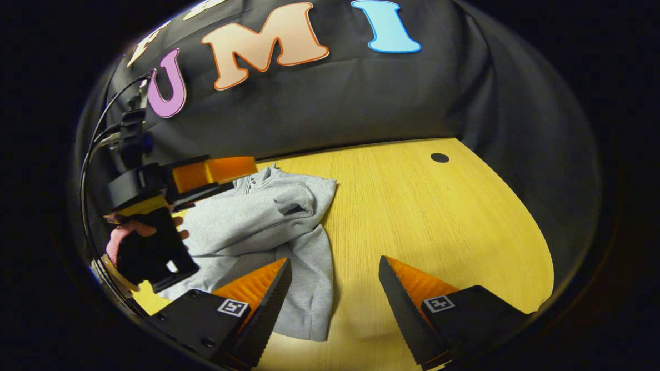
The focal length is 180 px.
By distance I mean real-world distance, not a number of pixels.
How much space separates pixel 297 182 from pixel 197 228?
0.921 ft

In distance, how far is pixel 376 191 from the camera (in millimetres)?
375

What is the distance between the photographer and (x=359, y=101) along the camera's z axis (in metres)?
0.479

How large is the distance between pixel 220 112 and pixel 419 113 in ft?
2.170

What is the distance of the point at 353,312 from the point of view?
0.588ft

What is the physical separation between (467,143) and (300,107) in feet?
2.134

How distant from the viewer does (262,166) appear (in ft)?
1.937

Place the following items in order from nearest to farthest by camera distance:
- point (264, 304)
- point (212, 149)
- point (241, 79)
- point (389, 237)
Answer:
point (264, 304), point (389, 237), point (241, 79), point (212, 149)

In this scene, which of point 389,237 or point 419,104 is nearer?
point 389,237

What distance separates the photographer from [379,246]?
0.862ft

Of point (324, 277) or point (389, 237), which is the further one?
point (389, 237)

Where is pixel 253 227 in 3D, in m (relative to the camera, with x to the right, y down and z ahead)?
(-0.143, 0.088, 0.302)

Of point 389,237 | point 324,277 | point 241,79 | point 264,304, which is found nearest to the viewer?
point 264,304

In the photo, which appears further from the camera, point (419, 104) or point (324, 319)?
point (419, 104)

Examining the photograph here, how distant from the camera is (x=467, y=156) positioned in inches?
16.43

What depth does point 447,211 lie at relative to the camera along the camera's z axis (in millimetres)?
286

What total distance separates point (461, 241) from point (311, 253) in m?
0.251

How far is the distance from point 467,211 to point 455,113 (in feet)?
1.456

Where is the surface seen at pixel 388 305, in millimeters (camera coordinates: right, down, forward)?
(77, 182, 178)

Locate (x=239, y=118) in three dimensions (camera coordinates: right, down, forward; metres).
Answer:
(-0.301, -0.252, 0.500)

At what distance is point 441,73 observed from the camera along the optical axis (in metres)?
0.387

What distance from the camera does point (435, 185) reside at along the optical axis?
0.350 metres

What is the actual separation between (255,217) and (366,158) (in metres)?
0.343
